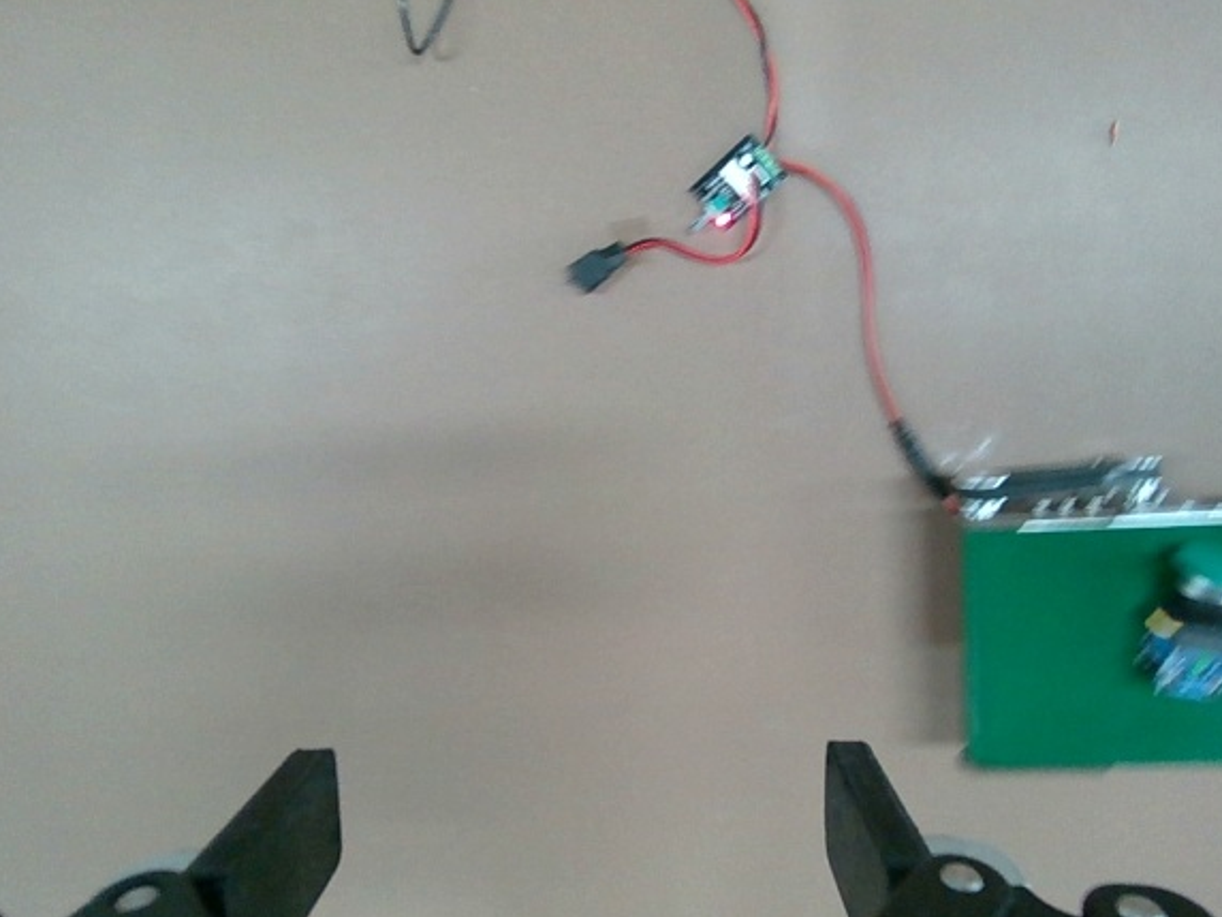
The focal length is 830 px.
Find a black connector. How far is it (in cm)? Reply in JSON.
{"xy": [597, 266], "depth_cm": 52.7}
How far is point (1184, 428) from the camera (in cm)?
51.3
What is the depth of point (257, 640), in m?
0.612
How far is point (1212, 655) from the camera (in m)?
0.464
